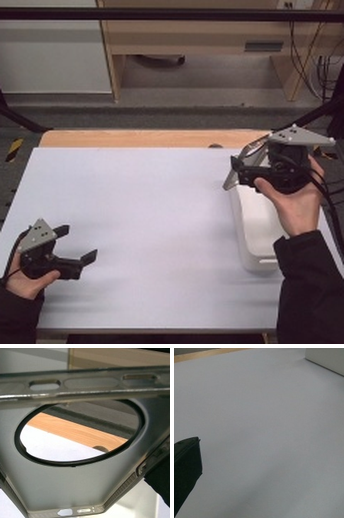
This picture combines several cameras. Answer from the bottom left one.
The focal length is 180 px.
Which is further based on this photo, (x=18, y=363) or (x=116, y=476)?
(x=18, y=363)

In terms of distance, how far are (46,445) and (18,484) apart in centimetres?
36.0

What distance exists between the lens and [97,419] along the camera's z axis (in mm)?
1623

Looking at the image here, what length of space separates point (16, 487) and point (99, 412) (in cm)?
163.3

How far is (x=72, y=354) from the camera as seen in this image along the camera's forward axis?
55.32 inches

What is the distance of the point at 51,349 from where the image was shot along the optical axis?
1411 mm

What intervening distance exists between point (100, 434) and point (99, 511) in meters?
0.371

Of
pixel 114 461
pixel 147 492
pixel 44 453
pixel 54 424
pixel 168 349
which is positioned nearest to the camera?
pixel 114 461

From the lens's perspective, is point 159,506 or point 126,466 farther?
point 159,506

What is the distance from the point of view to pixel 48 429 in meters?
0.513

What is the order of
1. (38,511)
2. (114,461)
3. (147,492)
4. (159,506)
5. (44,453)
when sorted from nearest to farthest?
(114,461) → (38,511) → (147,492) → (159,506) → (44,453)

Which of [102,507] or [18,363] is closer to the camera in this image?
[102,507]

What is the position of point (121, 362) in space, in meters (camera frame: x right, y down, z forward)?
(0.261, -0.518, 1.359)

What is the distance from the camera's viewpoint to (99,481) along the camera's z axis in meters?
0.097

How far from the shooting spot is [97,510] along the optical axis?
0.533 ft

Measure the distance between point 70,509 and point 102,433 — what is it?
0.383 meters

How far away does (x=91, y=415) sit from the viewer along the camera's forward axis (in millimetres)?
1650

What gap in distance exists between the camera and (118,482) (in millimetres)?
101

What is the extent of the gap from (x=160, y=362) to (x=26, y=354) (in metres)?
1.059

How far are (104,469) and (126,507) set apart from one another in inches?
11.51

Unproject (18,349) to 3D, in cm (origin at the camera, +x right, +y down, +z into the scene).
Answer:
(-58.5, -72.9, 147.6)

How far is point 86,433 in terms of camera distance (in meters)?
0.524

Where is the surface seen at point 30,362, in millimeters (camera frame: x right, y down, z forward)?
(-489, -634, 1519)
